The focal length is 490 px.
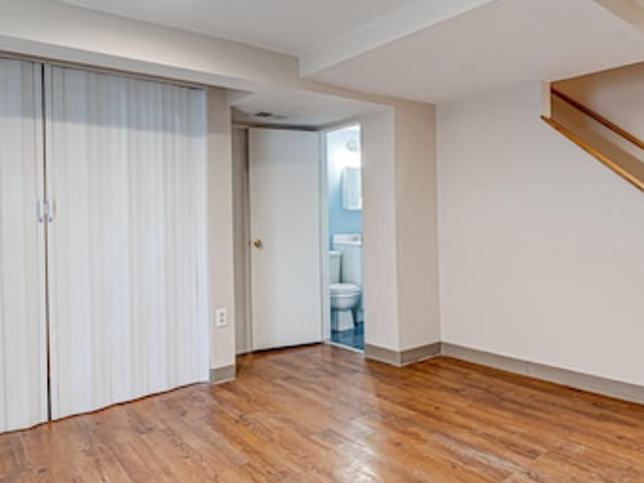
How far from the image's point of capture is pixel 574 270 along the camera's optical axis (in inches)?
123

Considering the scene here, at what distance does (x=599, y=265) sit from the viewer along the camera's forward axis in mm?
2973

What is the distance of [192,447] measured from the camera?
262 centimetres

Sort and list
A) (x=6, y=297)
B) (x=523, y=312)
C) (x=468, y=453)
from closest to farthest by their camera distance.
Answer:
(x=468, y=453) < (x=6, y=297) < (x=523, y=312)

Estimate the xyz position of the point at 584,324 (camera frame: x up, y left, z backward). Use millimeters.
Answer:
(-544, -1741, -3073)

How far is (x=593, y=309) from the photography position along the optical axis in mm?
3015

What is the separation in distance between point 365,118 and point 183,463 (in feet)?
8.95

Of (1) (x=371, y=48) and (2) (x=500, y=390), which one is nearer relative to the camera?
(1) (x=371, y=48)

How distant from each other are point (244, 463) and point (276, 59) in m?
2.30

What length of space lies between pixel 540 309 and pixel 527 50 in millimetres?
1766

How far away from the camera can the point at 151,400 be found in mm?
3327

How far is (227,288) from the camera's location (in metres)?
3.63

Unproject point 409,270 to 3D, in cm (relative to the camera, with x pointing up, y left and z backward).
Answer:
(-23, -71, -384)

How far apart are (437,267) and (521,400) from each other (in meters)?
1.35

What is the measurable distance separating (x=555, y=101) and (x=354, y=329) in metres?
2.92

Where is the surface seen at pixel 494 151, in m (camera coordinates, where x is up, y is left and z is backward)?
(0.69, -1.32, -3.55)

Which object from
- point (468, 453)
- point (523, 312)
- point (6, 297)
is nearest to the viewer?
point (468, 453)

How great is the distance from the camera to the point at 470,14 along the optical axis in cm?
212

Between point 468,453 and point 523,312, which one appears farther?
point 523,312

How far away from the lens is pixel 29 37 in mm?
2381

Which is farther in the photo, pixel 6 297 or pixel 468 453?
pixel 6 297

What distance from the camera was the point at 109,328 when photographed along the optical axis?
3231 mm

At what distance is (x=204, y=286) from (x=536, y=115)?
2.61 meters
